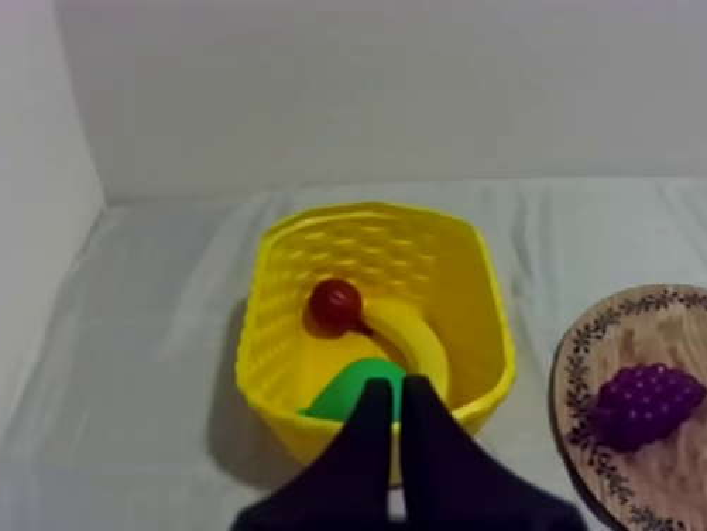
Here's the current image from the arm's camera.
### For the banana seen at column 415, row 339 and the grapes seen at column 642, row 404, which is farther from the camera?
banana

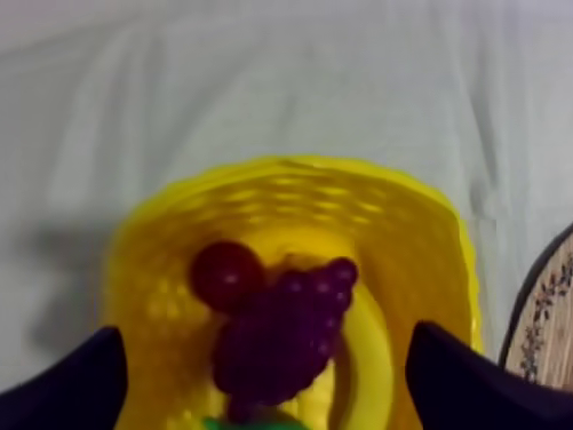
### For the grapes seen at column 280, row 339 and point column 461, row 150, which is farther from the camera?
point column 461, row 150

